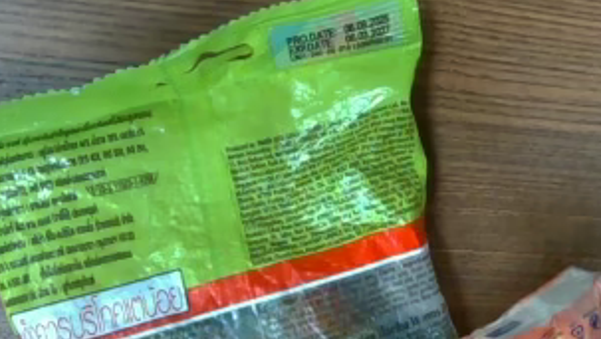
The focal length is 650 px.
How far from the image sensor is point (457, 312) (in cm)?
22.1

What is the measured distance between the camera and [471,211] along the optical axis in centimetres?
22.0

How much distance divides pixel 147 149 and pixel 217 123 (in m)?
0.021

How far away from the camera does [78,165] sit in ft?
0.641

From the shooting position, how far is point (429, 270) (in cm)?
19.2

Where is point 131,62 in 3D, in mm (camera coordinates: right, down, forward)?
(-53, -35, 218)

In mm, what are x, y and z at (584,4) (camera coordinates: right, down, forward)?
(102, -59, 218)

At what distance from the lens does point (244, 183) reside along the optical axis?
0.198 metres

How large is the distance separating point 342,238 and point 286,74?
5.1 cm

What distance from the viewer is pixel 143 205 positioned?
19.6cm

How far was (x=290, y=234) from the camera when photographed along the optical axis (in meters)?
0.194

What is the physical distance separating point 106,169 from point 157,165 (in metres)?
0.014

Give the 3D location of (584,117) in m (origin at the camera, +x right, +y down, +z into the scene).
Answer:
(0.102, -0.019, 0.219)

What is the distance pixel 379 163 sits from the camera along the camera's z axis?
194 mm

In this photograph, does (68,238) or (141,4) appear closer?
(68,238)

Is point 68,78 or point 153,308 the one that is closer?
point 153,308

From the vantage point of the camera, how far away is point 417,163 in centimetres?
19.9

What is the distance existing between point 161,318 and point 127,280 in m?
0.014

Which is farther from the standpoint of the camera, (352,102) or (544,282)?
(544,282)

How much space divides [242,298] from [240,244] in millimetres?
15

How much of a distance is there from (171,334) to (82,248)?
35 millimetres
